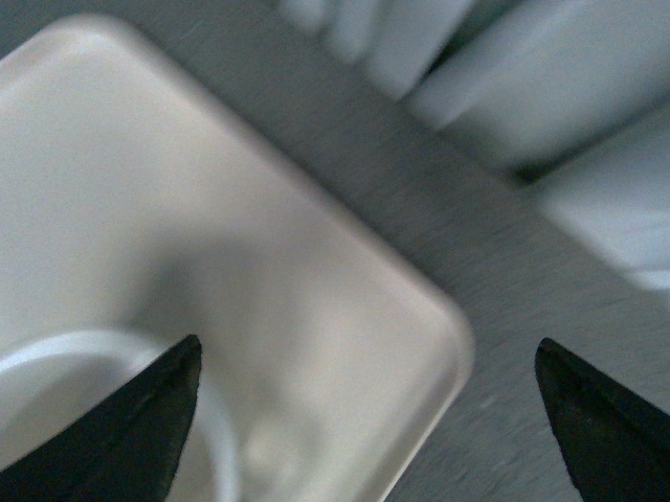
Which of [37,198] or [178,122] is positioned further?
[178,122]

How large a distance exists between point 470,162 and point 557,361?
22.5 centimetres

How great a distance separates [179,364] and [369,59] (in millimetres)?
228

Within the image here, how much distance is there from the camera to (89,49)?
28.1 centimetres

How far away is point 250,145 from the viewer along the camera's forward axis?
0.897ft

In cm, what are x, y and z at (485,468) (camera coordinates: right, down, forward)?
(8.4, 12.0, 23.3)

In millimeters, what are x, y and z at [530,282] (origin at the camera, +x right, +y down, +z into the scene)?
(130, 18, 278)

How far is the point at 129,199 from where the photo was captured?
25.2 centimetres

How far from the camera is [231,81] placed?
272 millimetres

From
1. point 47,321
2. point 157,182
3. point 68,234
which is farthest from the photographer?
point 157,182

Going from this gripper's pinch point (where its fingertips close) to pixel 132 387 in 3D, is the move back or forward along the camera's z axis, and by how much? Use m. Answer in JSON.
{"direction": "back", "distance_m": 0.021}

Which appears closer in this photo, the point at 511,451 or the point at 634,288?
the point at 511,451

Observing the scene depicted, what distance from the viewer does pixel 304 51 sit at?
0.939 feet

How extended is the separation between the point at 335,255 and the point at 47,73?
225 millimetres

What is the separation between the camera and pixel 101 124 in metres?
0.267

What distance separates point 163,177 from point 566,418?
24.8 cm

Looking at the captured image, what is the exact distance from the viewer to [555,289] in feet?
0.919

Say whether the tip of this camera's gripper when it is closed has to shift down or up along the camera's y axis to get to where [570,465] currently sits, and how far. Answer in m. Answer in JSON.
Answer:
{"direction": "down", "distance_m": 0.023}

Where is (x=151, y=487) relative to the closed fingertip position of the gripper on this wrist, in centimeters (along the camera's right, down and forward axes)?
(-4.3, 2.2, -2.2)

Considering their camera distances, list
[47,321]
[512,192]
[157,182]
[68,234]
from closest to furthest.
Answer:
[47,321] < [68,234] < [157,182] < [512,192]

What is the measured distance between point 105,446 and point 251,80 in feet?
0.837

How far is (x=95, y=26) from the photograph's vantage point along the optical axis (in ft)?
0.934

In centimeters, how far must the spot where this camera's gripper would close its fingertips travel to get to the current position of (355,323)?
14.9

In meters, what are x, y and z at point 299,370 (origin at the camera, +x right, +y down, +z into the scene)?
(-0.020, 0.064, 0.232)

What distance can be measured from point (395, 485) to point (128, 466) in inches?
7.27

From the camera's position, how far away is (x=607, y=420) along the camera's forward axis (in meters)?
0.077

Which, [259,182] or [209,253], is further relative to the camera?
[259,182]
